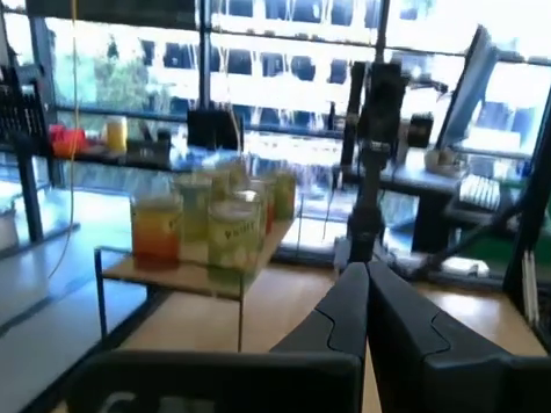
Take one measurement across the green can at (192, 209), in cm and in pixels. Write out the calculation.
Real size ~ 11.2 cm
Edges: (192, 175), (192, 241)
Size in the image = 241 - 175 = 66 px
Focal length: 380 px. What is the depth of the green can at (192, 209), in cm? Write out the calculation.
Depth = focal length * real size / size in the image = 380 * 11.2 / 66 = 64.5 cm
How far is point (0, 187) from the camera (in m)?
3.183
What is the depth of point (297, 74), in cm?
299.5
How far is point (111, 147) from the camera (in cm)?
238.9
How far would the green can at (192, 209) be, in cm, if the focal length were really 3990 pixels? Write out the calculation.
Depth = focal length * real size / size in the image = 3990 * 11.2 / 66 = 677.1 cm
